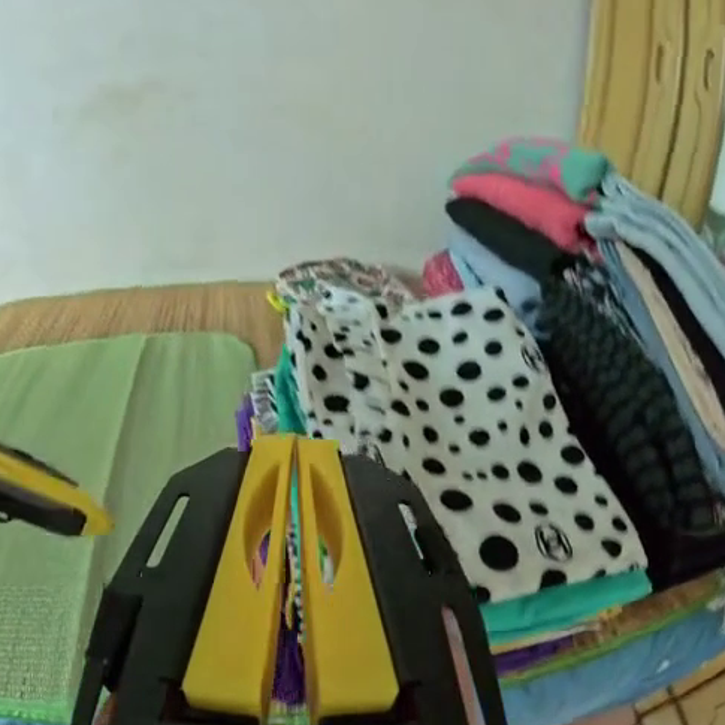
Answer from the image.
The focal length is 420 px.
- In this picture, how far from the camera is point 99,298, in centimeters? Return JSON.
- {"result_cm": 101.4}
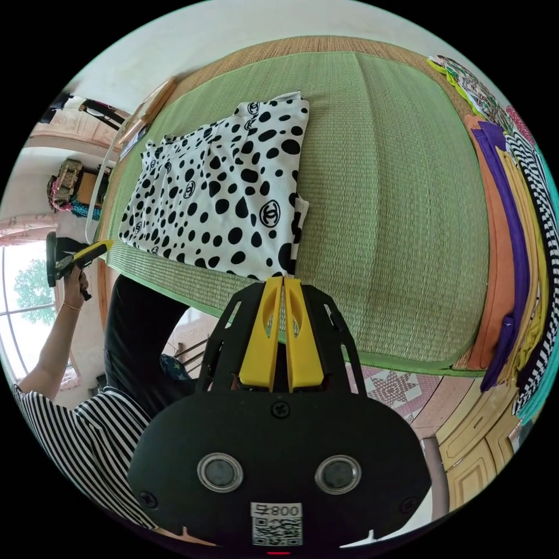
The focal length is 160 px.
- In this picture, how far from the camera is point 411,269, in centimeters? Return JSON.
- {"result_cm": 16.4}
